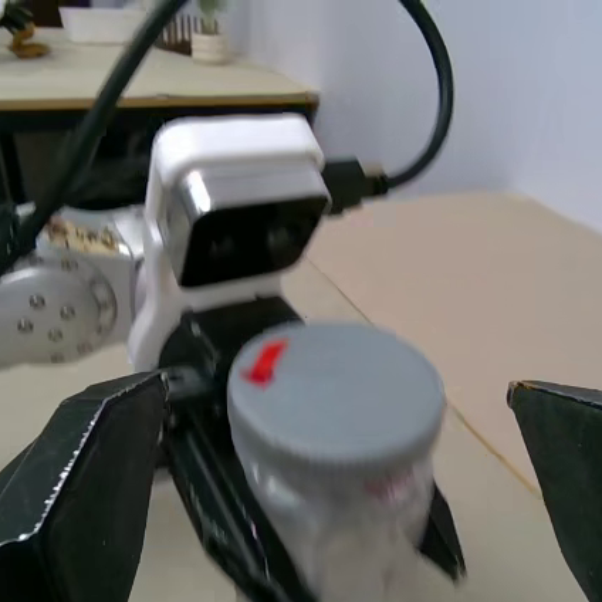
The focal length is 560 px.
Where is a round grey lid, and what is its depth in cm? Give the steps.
Position in the image: (341, 398)
Endpoints: (227, 398), (443, 398)
Size in pixels = 443 - 227 = 216 px
Real size ~ 4.5 cm
Distance from the camera = focal length * real size / size in pixels = 560 * 4.5 / 216 = 11.7 cm
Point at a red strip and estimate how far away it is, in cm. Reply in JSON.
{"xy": [259, 375], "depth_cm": 12.4}
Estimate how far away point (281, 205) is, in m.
0.150
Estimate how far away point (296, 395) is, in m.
0.116
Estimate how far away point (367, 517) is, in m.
0.113
